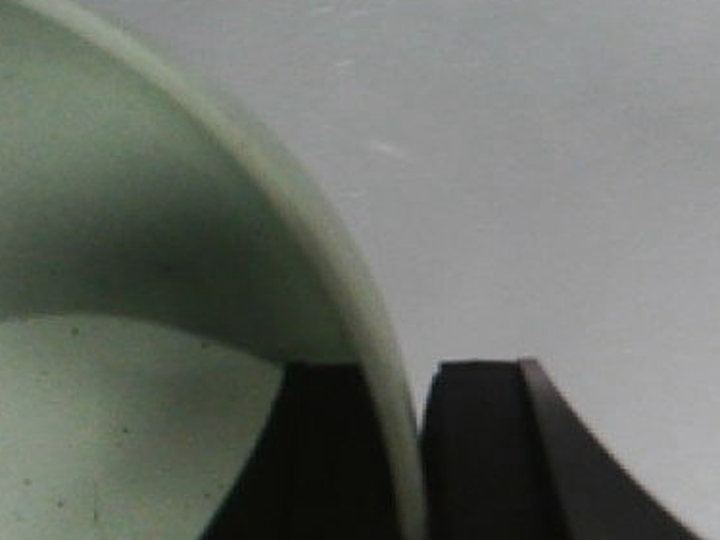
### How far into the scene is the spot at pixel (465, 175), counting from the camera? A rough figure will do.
23 cm

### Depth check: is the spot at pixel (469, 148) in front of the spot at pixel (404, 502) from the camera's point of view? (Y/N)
N

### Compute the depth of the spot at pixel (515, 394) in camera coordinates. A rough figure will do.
11 cm

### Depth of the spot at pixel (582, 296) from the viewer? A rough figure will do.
22 cm

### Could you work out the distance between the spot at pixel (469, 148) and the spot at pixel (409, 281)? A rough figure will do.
4 cm

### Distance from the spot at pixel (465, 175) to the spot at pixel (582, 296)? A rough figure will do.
4 cm

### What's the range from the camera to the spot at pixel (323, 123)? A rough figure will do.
23 cm

